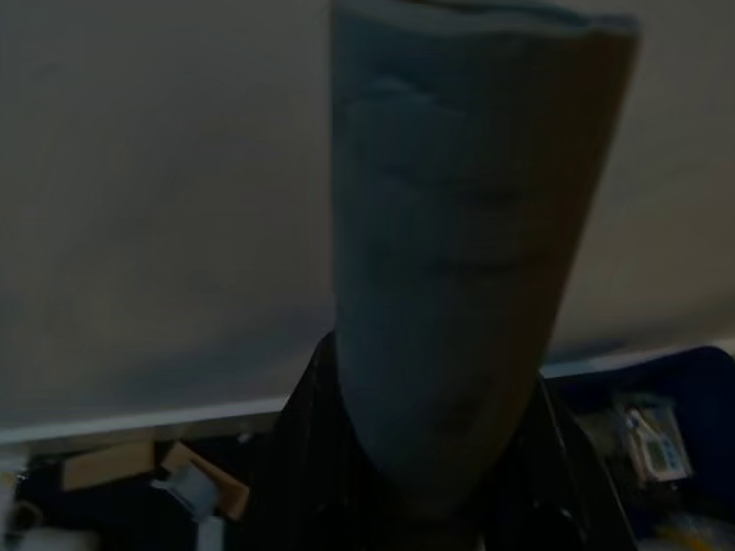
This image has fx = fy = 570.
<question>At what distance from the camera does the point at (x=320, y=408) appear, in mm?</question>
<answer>68 millimeters</answer>
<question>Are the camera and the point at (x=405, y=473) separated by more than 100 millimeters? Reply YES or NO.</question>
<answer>NO</answer>
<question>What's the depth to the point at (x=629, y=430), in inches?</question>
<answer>22.5 inches</answer>
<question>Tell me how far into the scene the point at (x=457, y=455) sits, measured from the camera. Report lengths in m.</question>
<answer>0.064 meters</answer>
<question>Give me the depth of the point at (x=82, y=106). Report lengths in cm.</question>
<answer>27.4 centimeters</answer>
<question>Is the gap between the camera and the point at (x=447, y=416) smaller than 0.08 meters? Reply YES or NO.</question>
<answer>YES</answer>
